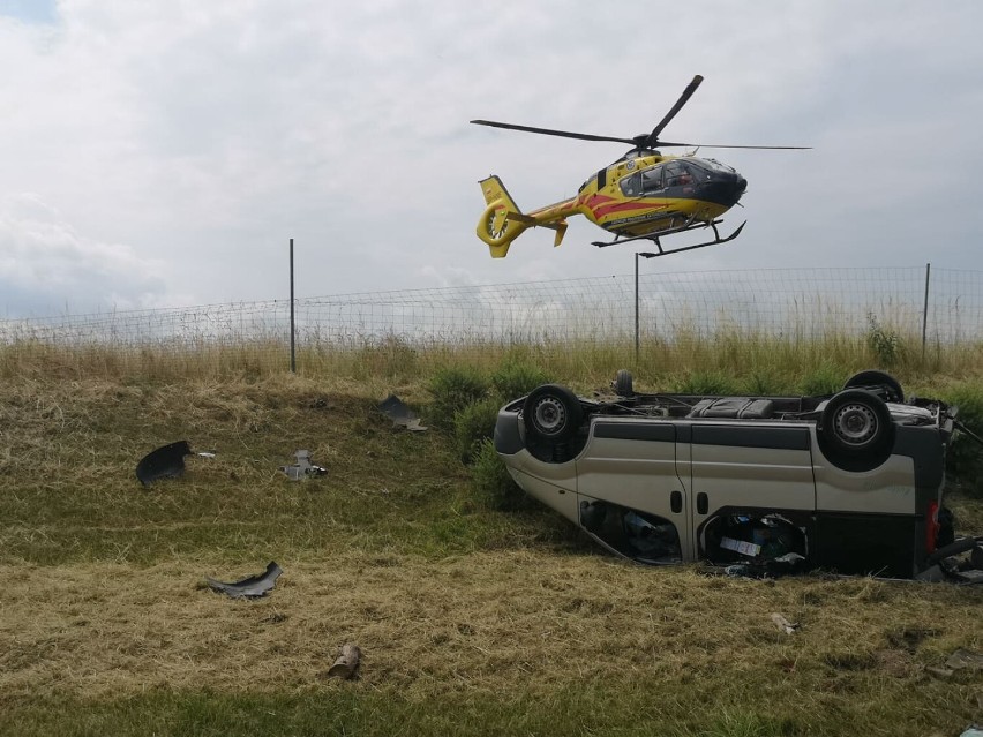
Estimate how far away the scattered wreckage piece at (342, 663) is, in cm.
489.8
